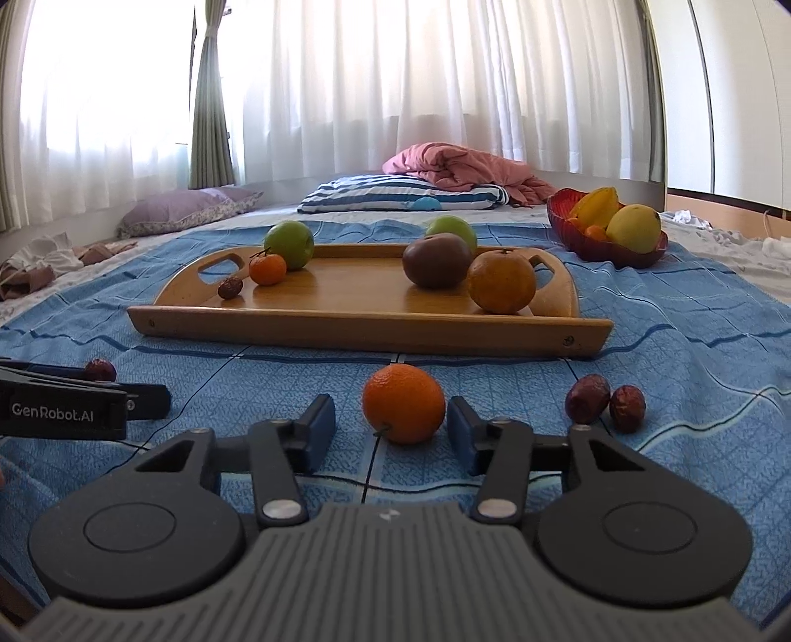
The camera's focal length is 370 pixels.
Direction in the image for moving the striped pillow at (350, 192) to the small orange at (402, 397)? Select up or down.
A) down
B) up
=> A) down
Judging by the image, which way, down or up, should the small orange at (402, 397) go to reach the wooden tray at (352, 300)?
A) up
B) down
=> A) up
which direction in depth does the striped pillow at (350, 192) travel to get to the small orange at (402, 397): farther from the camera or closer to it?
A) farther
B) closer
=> B) closer
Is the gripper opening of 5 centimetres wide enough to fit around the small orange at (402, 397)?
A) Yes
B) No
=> A) Yes
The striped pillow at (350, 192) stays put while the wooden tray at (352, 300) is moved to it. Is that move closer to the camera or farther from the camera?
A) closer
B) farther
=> B) farther
